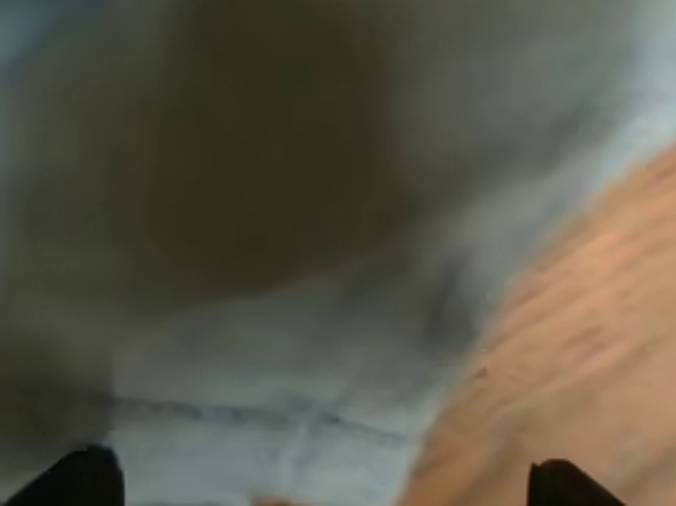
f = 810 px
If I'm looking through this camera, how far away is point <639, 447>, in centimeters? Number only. 12.6
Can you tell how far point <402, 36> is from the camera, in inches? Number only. 3.8
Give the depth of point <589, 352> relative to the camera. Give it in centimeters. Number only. 11.8
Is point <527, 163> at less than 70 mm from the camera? Nope
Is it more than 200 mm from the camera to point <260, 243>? Nope
